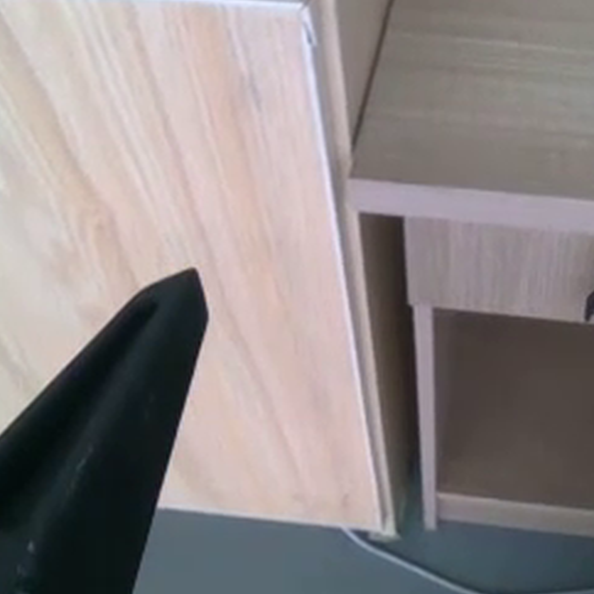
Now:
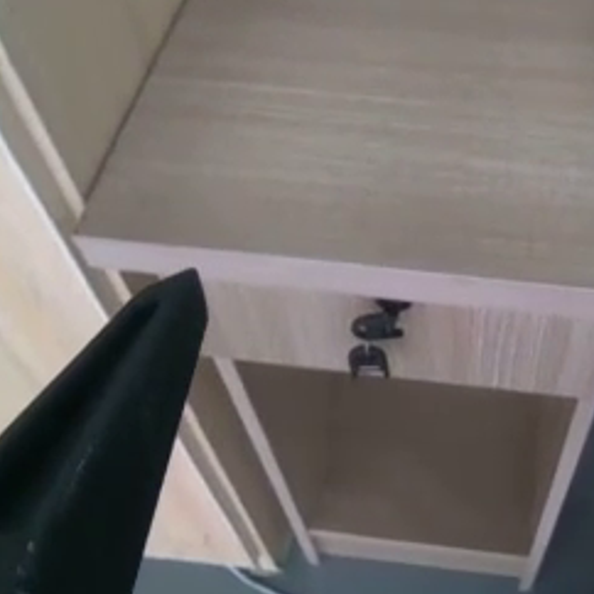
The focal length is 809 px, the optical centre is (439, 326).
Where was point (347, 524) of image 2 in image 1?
[472, 487]
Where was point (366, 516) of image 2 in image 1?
[492, 479]
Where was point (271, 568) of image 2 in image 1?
[390, 532]
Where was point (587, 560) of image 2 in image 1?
out of view
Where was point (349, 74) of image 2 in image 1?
[576, 31]
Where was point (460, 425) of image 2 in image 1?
[576, 392]
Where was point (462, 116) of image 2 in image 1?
out of view
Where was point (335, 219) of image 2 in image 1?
out of view
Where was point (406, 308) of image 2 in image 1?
out of view
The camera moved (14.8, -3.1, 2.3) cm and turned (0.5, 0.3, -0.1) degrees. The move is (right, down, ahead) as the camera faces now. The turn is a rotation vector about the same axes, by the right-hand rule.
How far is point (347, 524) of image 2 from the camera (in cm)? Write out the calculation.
Same point in image 1: (472, 487)
Lens distortion: small
Without the rotation = (472, 487) rotated by (-0.5, -0.3, 0.1) degrees = (468, 494)
Shift in x = 468 - 347 = 121 px
Pixels from centre = 468 - 439 = 29 px
Depth = (focal length * move right - pixels from centre * move ahead) / shift = (809 * 14.8 - 29 * 2.3) / 121 = (11973.2 - 66.7) / 121 = 11906.5 / 121 = 98.4 cm
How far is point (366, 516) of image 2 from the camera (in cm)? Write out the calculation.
Same point in image 1: (492, 479)
Lens distortion: small
Without the rotation = (492, 479) rotated by (-0.5, -0.3, 0.1) degrees = (488, 486)
Shift in x = 488 - 366 = 122 px
Pixels from centre = 488 - 439 = 49 px
Depth = (focal length * move right - pixels from centre * move ahead) / shift = (809 * 14.8 - 49 * 2.3) / 122 = (11973.2 - 112.7) / 122 = 11860.5 / 122 = 97.2 cm
